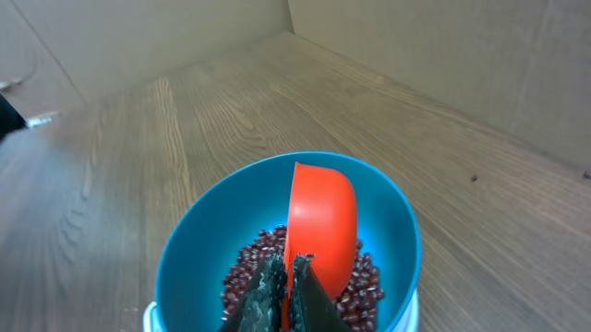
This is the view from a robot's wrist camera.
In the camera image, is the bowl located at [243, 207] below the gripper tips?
No.

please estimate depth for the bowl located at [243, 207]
That's 10.4in.

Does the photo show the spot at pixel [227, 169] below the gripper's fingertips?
No.

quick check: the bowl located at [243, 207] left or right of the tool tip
The answer is left.

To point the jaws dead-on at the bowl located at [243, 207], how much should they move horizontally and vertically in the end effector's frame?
Shift 1.8in to the left and 2.8in down.

